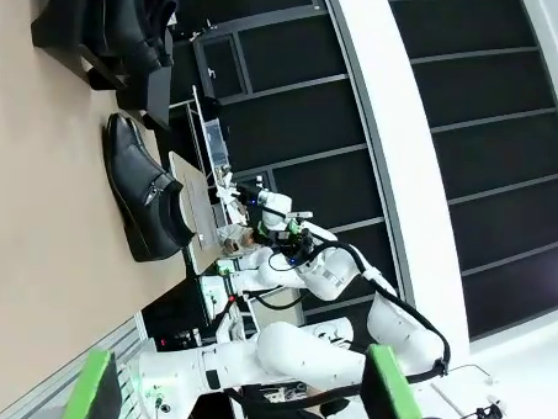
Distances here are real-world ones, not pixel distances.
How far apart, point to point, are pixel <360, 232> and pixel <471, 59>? 2.33 m
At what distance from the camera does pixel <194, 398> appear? 0.97 m
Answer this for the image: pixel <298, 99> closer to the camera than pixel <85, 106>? Nope
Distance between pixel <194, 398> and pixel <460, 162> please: 4.18 m
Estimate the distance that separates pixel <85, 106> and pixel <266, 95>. 4.33 m
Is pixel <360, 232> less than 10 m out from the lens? Yep
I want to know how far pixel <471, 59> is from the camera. 4.51 m
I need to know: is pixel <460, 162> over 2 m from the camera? Yep
